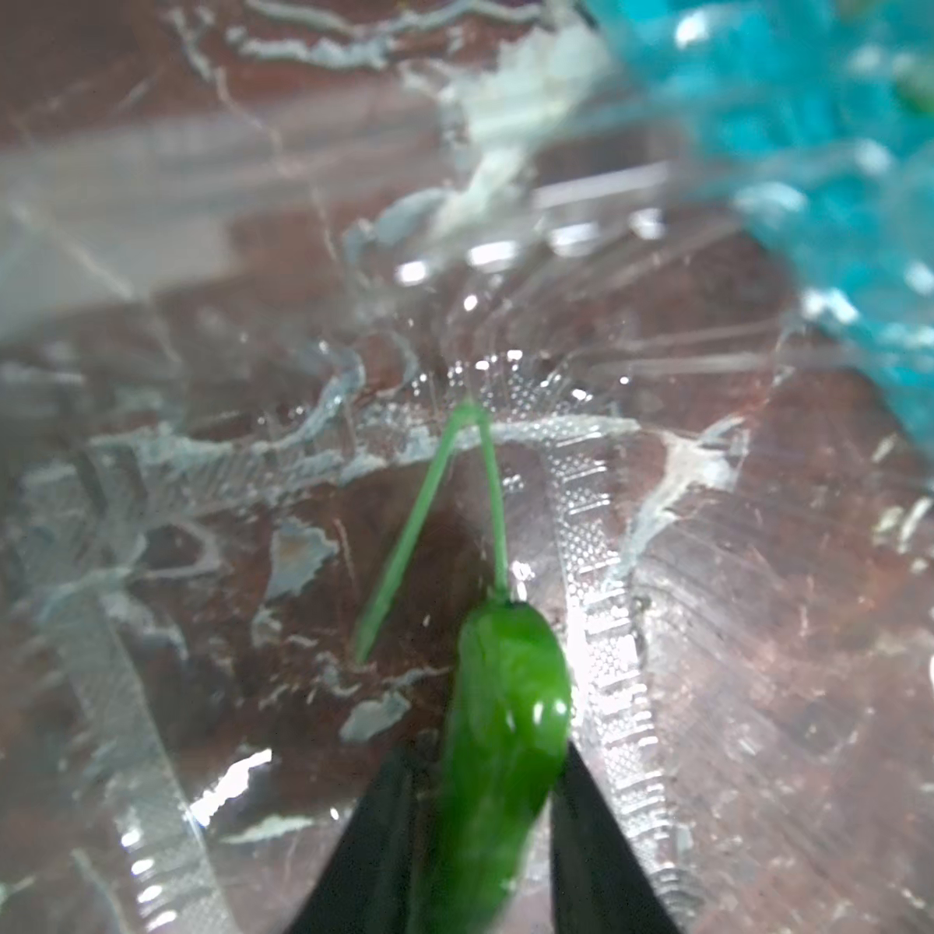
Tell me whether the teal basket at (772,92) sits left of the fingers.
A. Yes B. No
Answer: B. No
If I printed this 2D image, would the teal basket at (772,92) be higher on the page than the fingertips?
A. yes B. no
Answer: A. yes
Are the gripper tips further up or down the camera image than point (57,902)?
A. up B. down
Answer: A. up
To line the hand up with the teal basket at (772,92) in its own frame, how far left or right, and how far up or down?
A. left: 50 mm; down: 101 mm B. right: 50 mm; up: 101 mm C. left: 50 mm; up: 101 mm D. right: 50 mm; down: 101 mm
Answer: B. right: 50 mm; up: 101 mm
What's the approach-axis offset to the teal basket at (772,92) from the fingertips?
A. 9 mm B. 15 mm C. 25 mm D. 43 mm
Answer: D. 43 mm
